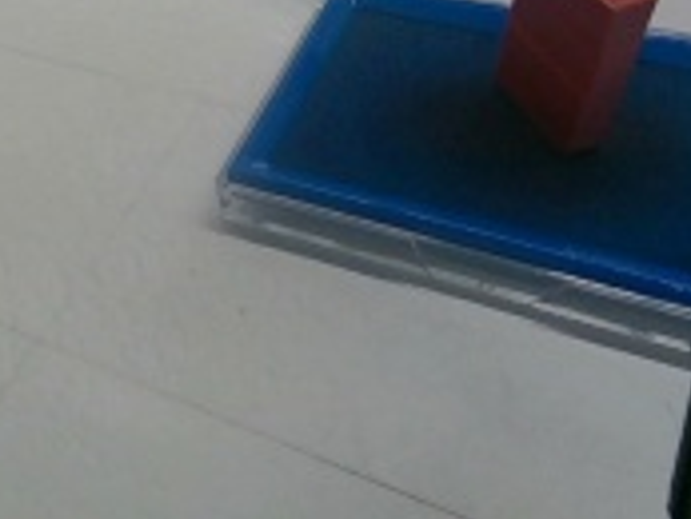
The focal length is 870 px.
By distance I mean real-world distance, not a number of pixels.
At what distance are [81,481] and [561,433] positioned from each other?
0.345 feet

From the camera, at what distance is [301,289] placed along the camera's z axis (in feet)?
0.717

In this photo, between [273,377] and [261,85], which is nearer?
[273,377]

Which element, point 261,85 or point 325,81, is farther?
point 261,85

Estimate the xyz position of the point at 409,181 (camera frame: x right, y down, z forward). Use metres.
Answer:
(0.014, -0.019, 0.220)

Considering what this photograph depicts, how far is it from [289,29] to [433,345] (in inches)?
4.76

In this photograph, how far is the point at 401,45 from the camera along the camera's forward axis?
9.91 inches

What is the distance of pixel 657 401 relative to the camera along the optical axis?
204 millimetres

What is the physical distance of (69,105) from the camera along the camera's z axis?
0.846 ft

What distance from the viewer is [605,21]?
195mm

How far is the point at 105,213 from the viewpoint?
232 mm

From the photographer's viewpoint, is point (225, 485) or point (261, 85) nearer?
point (225, 485)

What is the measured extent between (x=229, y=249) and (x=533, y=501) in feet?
0.307

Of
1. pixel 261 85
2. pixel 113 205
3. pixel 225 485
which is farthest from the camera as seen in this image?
pixel 261 85

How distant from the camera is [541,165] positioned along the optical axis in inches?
8.81

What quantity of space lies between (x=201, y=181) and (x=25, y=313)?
6.1 cm

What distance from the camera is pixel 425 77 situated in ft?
0.798

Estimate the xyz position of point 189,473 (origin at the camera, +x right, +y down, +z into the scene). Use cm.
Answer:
(-3.4, 4.7, 18.8)

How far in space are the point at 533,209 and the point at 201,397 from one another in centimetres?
8.8

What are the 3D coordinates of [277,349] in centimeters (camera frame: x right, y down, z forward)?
(-1.7, 2.2, 20.8)

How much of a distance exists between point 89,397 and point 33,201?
67mm

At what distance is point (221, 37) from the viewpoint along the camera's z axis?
27.6 centimetres

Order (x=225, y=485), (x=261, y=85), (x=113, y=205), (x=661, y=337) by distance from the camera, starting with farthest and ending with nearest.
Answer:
(x=261, y=85), (x=113, y=205), (x=661, y=337), (x=225, y=485)
